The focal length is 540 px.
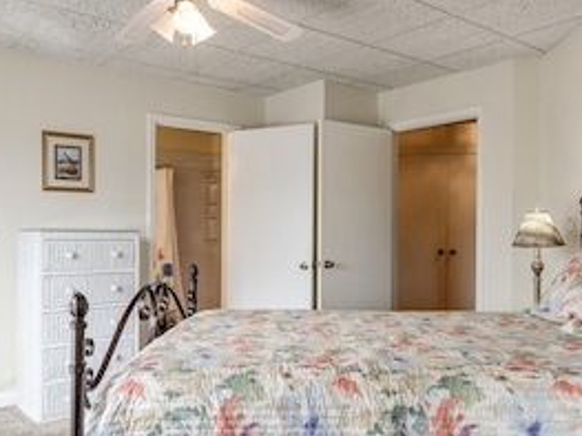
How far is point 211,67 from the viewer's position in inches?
154

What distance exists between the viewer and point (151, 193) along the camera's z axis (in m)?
4.08

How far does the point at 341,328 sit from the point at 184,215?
401 centimetres

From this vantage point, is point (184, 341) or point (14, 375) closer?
point (184, 341)

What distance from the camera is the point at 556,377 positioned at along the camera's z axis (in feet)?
4.84

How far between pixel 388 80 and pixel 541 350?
9.65ft

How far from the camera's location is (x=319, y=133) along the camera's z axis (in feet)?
13.5

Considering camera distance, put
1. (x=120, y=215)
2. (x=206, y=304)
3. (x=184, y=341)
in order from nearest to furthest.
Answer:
(x=184, y=341) → (x=120, y=215) → (x=206, y=304)

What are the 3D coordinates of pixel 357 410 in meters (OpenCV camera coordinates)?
(0.17, 0.51, 1.42)

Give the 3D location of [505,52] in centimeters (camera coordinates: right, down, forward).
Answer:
(135, -106, 362)

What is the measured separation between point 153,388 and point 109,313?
2250 millimetres

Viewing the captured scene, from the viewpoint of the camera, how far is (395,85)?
14.5ft

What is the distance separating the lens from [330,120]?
168 inches

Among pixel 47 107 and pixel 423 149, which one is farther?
pixel 423 149

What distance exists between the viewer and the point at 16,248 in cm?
349

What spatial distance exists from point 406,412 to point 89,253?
2560 mm

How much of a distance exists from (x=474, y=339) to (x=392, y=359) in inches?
18.9

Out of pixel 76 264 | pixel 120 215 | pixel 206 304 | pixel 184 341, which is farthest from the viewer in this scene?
pixel 206 304

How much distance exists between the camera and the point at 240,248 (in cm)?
439

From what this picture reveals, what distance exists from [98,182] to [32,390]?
1494 mm

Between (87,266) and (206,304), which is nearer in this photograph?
(87,266)

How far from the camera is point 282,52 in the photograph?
3.59 m

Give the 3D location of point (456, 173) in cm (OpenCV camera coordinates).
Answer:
(178, -47, 610)
